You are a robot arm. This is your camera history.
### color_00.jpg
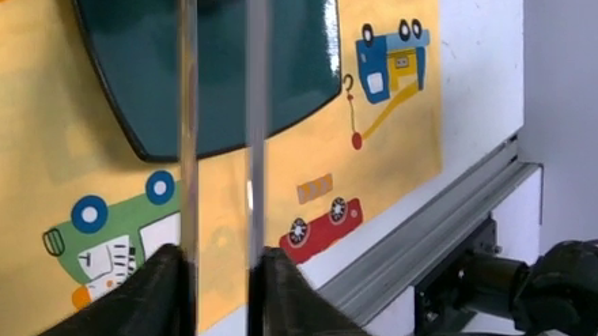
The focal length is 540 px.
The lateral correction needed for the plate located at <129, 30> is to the left.
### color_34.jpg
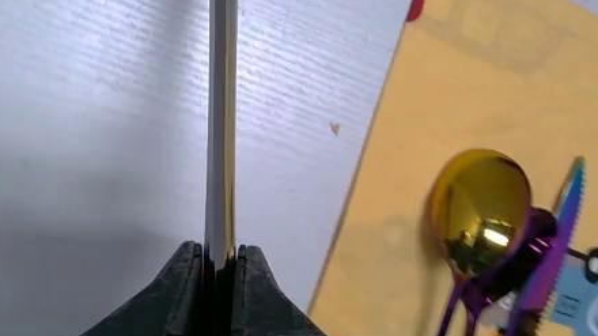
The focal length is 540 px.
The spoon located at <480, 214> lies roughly 12.8 centimetres from the fingertips.
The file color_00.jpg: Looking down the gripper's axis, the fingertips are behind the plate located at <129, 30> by 12.2 centimetres.
